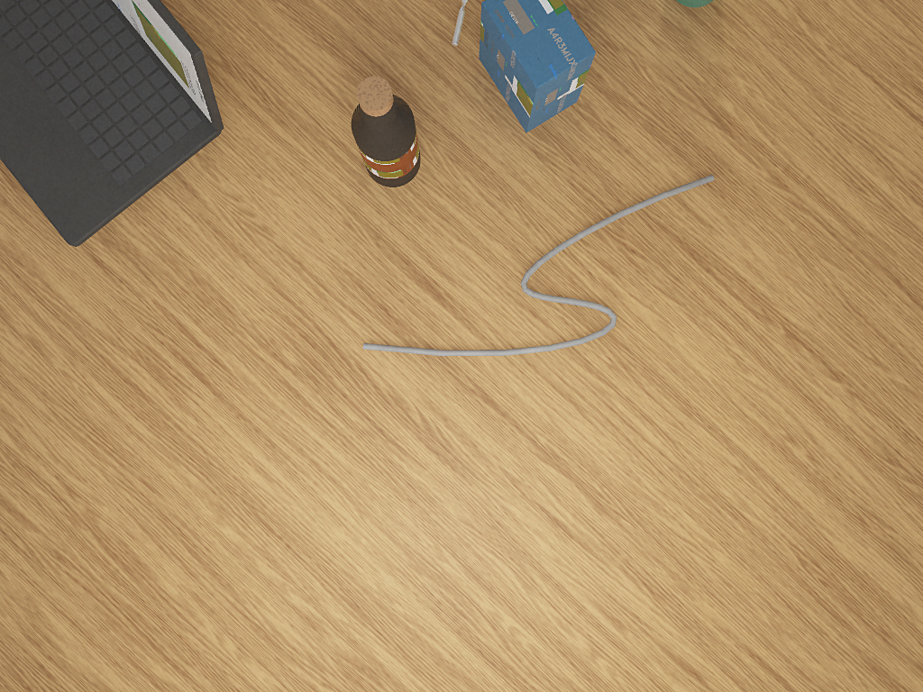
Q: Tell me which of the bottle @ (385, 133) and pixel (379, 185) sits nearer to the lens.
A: the bottle @ (385, 133)
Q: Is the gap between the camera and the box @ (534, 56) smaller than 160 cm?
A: yes
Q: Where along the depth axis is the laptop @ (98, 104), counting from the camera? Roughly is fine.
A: approx. 108 cm
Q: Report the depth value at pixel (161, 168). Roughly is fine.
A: approx. 107 cm
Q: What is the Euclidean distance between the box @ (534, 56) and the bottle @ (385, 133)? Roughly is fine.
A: approx. 16 cm
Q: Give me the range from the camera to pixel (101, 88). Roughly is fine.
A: approx. 108 cm
